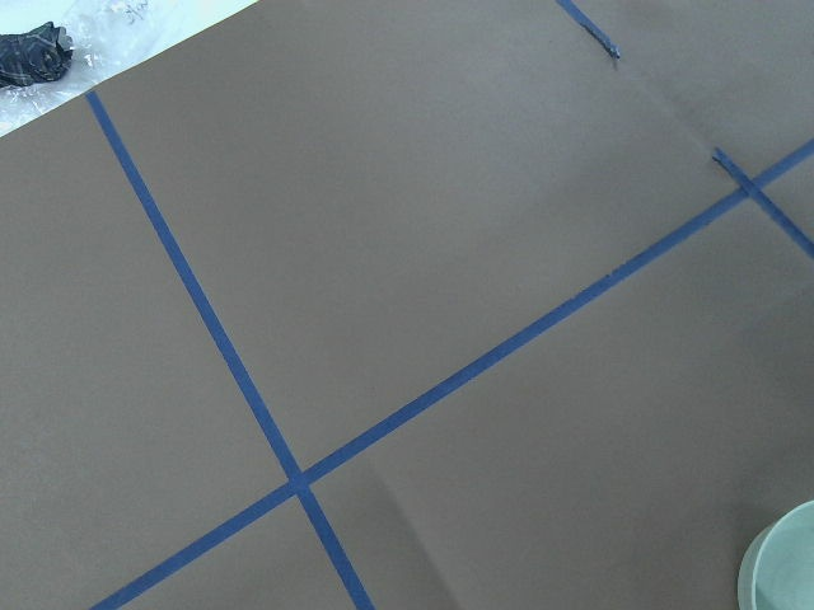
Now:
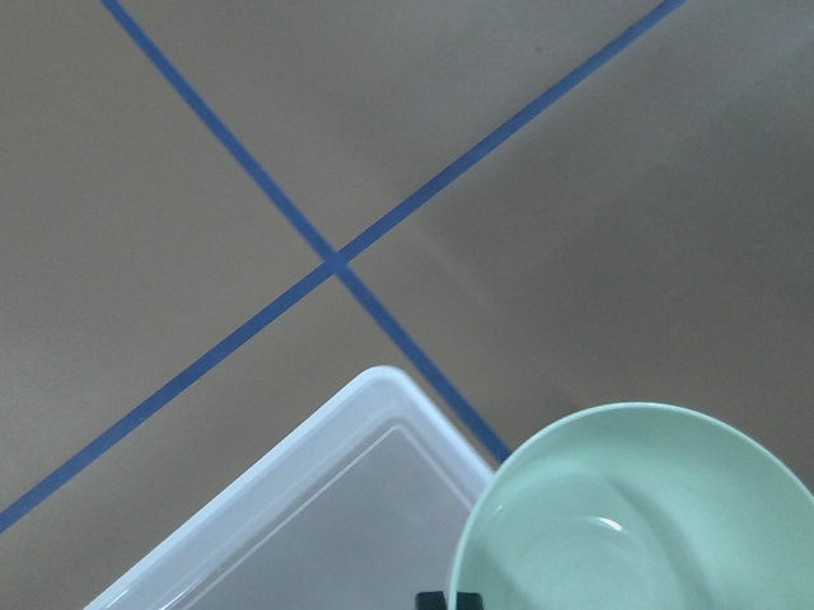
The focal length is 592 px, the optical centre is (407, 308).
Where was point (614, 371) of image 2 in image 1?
out of view
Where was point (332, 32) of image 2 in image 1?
[332, 255]
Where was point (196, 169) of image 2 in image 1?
[193, 372]
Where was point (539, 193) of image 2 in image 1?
[495, 441]
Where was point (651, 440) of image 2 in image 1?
out of view
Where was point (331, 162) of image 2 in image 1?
[311, 381]
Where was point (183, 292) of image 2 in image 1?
[162, 491]
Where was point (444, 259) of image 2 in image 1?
[397, 495]
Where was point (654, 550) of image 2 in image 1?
out of view
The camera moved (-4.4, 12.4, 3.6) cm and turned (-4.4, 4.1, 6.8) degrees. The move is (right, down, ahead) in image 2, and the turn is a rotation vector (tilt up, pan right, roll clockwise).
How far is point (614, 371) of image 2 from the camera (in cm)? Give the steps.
In image 1: out of view, so can't triangulate
Estimated depth: about 33.8 cm
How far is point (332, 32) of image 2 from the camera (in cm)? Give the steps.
In image 1: (332, 255)
Lens distortion: small
Corrected for the turn = (332, 255) rotated by (4.4, -4.1, -6.8) degrees = (279, 220)
Disparity in y = 220 - 32 = 188 px
Pixels from centre = 220 - 308 = -88 px
Depth = (focal length * move down - pixels from centre * move ahead) / disparity = (592 * 12.4 - (-88) * 3.6) / 188 = (7340.8 - (-316.8)) / 188 = 7657.6 / 188 = 40.7 cm
